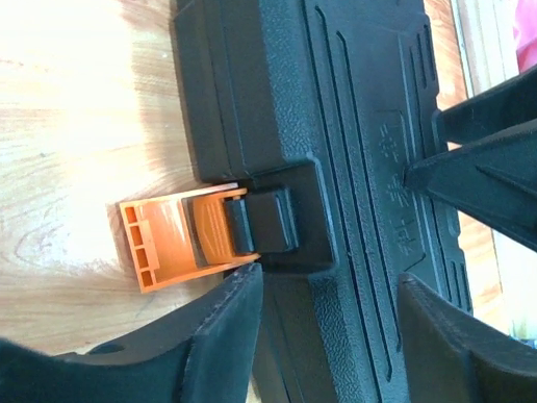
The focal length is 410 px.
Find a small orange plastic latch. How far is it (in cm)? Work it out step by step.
Position in the image: (179, 233)
Edge pixels: (131, 248), (230, 229)
Apparent span = √((230 - 131)² + (248 - 229)²) = 101 px
Real span ≈ 3.8 cm
Depth = focal length · real span / apparent span = 410 · 3.8 / 101 = 15.4 cm
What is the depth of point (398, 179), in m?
0.197
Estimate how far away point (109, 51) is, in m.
0.160
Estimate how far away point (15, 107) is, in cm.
13.5
